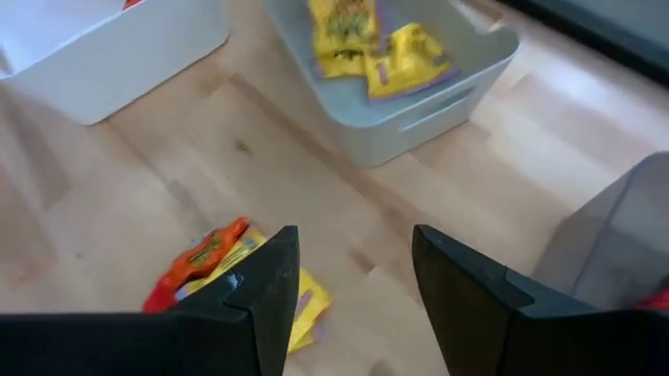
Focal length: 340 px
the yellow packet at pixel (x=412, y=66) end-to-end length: 74 millimetres
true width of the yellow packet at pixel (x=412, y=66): 52 millimetres
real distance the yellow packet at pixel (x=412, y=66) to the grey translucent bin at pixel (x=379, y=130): 106 millimetres
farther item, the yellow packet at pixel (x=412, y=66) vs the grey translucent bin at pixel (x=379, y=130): the yellow packet
